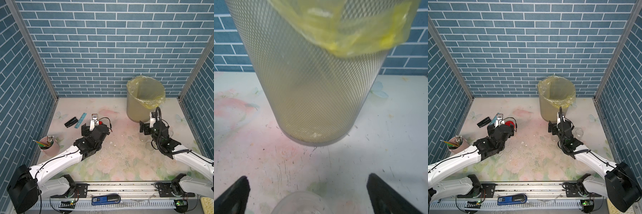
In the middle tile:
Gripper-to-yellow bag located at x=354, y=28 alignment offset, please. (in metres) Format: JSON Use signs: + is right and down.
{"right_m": 0.039, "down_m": -0.100}
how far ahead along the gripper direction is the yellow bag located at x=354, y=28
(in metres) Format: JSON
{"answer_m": 0.053}
